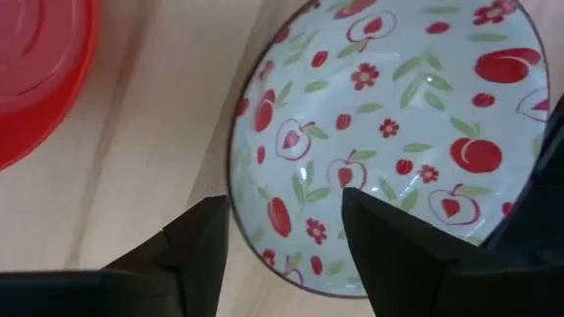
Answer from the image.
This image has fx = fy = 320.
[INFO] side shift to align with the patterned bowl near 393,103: 57 mm right
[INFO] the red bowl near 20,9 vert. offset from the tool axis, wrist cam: 63 mm up
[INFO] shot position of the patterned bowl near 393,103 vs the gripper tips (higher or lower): Higher
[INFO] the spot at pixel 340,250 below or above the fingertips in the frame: Below
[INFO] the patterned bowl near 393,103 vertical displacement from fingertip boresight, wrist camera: 22 mm up
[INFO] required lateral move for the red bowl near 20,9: Left
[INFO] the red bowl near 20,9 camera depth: 122 mm
